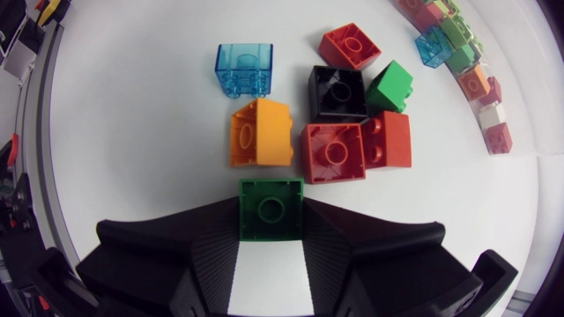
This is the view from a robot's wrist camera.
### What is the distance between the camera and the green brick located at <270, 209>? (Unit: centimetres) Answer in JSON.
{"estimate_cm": 9.4}

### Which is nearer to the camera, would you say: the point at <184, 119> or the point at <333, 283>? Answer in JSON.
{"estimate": "point at <333, 283>"}

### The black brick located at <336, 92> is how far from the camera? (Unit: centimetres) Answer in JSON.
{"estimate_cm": 11.6}

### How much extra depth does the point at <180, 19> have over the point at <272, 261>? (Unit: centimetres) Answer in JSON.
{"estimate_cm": 2.8}

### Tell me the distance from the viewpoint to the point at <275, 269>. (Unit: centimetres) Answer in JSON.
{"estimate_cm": 11.1}

